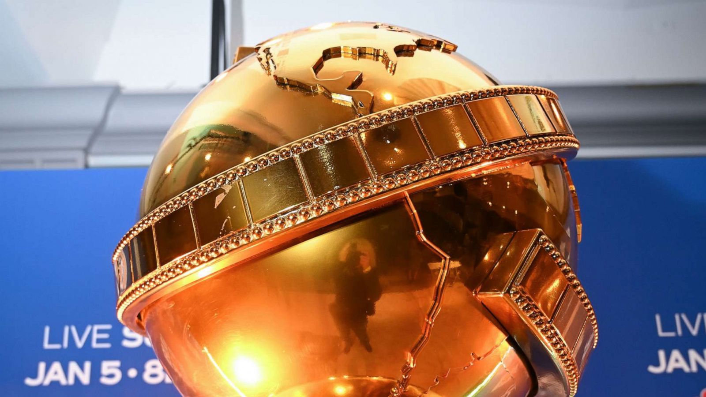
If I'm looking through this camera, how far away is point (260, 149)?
1.86 m
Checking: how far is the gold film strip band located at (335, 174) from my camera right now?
1.79 m
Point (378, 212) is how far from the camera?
1.79 m
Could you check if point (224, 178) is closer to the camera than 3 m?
yes
